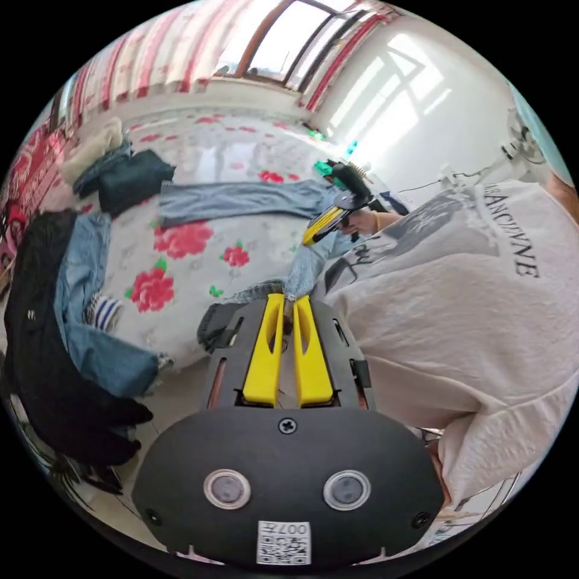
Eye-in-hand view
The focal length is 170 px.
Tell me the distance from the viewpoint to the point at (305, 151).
41.8 in
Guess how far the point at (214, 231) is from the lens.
19.4 in
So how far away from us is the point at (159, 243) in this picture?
16.0 in
